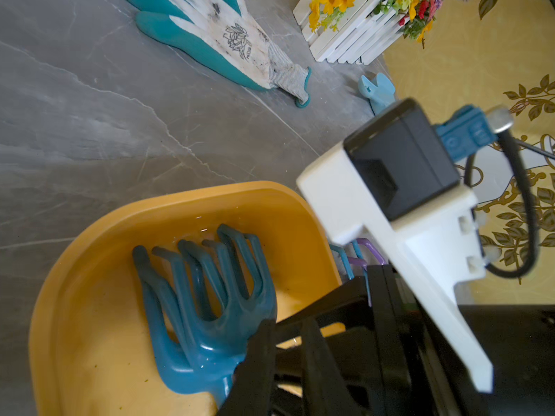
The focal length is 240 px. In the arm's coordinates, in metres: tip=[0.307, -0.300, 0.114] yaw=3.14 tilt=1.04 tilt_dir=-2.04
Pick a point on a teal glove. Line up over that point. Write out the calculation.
Teal glove: at (209, 26)
Where the gripper would land: (212, 323)
Gap right in the image ≈ -0.030 m
Gap up in the image ≈ 0.265 m
Image right, in the arm's axes = (cos(yaw), sin(yaw)) = (cos(3.14), sin(3.14)) = (-1.000, 0.002)
Image up, in the arm's axes = (-sin(yaw), cos(yaw)) = (-0.002, -1.000)
Move = gap right × image right + gap up × image up = -0.030 × (-1.000, 0.002) + 0.265 × (-0.002, -1.000) = (0.029, -0.265) m
Target = tip + move = (0.307, -0.300) + (0.029, -0.265) = (0.336, -0.565) m
Length of the move = √(0.029² + (-0.265)²) = 0.267 m
Already lined up (within 0.02 m)? 0.267 ≥ 0.02, so no
